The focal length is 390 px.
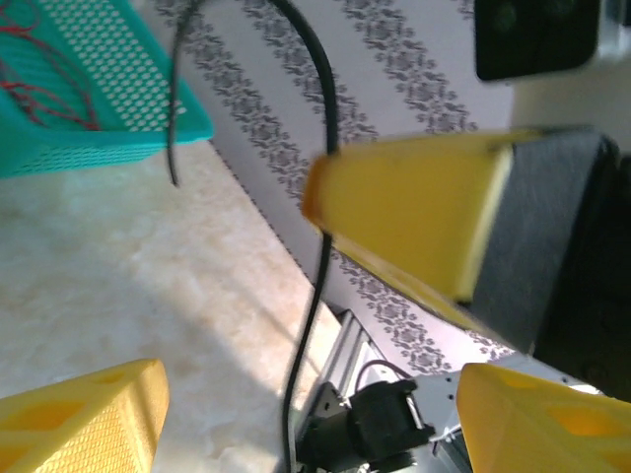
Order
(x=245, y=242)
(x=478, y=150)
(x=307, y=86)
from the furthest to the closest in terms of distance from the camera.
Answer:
(x=307, y=86) → (x=245, y=242) → (x=478, y=150)

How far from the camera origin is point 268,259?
63.6cm

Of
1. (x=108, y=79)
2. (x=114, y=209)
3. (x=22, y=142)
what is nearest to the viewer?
(x=22, y=142)

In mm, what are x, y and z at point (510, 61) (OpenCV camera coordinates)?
(70, -62, 133)

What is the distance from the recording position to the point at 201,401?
1.282ft

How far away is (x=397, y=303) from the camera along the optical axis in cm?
74.0

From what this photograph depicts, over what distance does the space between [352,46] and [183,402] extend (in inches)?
22.74

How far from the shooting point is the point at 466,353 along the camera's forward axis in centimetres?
72.9

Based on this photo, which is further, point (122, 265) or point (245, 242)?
point (245, 242)

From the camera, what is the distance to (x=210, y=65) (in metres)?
0.718

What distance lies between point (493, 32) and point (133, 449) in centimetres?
16.4

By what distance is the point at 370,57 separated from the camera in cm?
63.3

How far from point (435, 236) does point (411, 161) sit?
1.6 cm

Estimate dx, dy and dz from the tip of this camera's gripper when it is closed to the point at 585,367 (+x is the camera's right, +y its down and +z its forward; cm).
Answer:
(7.3, 0.0, 0.9)

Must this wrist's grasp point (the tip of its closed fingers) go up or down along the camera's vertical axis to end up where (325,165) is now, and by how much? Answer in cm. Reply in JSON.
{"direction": "up", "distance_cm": 5.1}

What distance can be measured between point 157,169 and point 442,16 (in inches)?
19.00

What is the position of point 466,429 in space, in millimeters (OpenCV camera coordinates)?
(37, 44, 90)

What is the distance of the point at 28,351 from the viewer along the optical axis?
0.958ft

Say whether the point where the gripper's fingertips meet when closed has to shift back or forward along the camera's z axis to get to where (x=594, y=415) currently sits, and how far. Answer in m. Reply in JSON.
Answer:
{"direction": "back", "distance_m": 0.024}

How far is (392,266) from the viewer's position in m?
0.084

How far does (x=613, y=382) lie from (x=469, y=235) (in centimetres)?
6.2

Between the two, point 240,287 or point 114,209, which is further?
point 240,287

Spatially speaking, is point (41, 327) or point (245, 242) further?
point (245, 242)

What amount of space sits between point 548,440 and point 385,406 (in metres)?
0.383

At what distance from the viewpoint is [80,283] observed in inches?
13.97

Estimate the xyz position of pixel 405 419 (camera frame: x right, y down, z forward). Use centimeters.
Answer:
(10.1, 18.7, 40.2)

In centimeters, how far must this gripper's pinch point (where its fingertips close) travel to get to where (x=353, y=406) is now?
37.5
